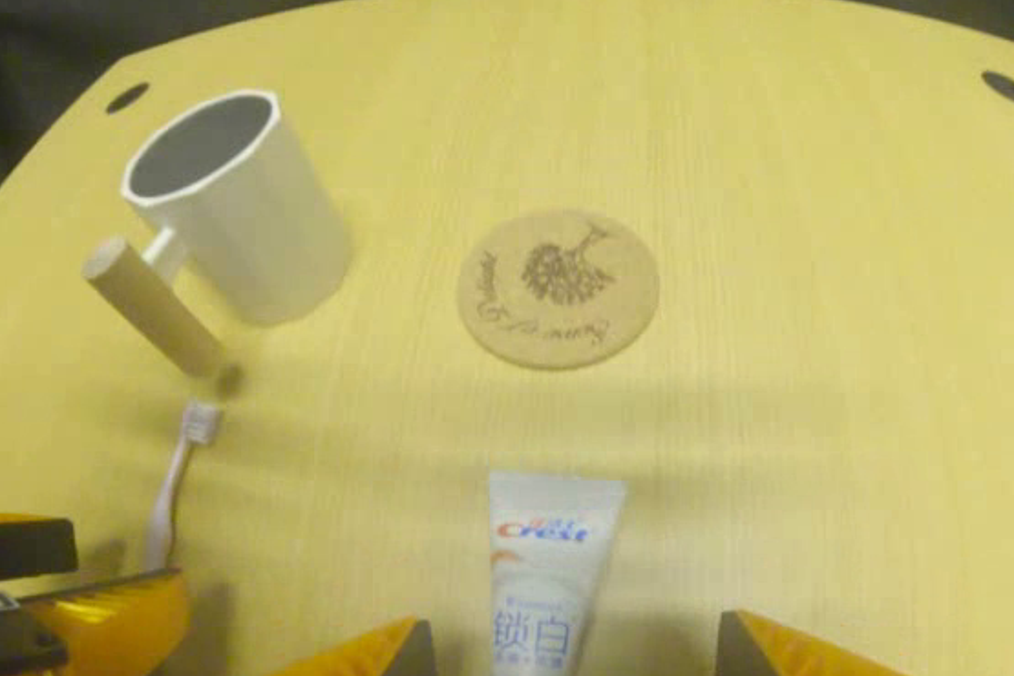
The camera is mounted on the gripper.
The white toothpaste tube is where the white cup has to end up. Which way does it move, left or right?
Right.
Is the 13 cm finger gap too small to fit the round wooden coaster at pixel [556, 291]?
No.
Destination is the round wooden coaster at pixel [556, 291]. Moving the white cup there: closer to the camera or farther from the camera?
Farther.
Express, in the camera's frame, the shift needed to bring the white toothpaste tube at pixel [549, 510] to the location of the round wooden coaster at pixel [556, 291]: left/right, up/down, forward/back.
0.0 cm right, 10.1 cm up and 6.8 cm forward.
